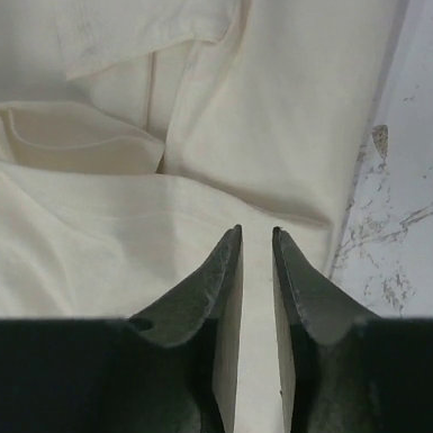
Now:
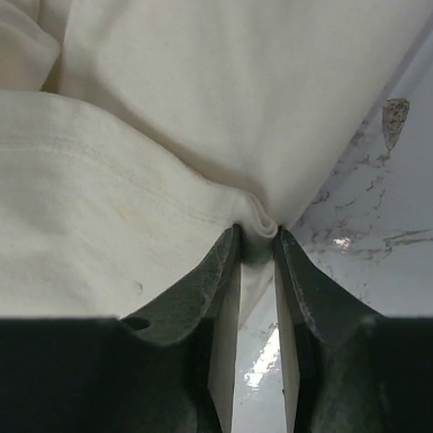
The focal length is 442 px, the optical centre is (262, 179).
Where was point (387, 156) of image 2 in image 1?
[384, 164]
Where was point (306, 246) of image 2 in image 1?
[348, 243]
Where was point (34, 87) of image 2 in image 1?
[149, 174]
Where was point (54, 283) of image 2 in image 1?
hidden
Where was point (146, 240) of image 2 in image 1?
hidden
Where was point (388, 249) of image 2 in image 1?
[405, 229]
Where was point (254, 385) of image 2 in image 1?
hidden
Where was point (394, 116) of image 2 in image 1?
[380, 136]
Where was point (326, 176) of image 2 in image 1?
[348, 187]
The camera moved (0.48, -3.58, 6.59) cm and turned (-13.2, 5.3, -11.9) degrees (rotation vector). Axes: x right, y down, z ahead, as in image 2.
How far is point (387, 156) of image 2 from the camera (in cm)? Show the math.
Match in image 1: (384, 164)
Lens distortion: small
Without the rotation = (384, 164) rotated by (13.2, -5.3, 11.9) degrees = (355, 83)
Parallax in y = 83 - 156 = -73 px
Pixels from centre = 83 - 179 = -96 px
Depth = (focal length · move down - pixels from centre · move ahead) / parallax = (442 · (-3.58) - (-96) · 6.59) / (-73) = (-1582.36 - (-632.64)) / (-73) = -949.72 / (-73) = 13.0 cm
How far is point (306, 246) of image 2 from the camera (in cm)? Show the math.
Match in image 1: (348, 243)
Lens distortion: small
Without the rotation = (348, 243) rotated by (13.2, -5.3, 11.9) degrees = (301, 153)
Parallax in y = 153 - 246 = -93 px
Pixels from centre = 153 - 179 = -26 px
Depth = (focal length · move down - pixels from centre · move ahead) / parallax = (442 · (-3.58) - (-26) · 6.59) / (-93) = (-1582.36 - (-171.34)) / (-93) = -1411.02 / (-93) = 15.2 cm
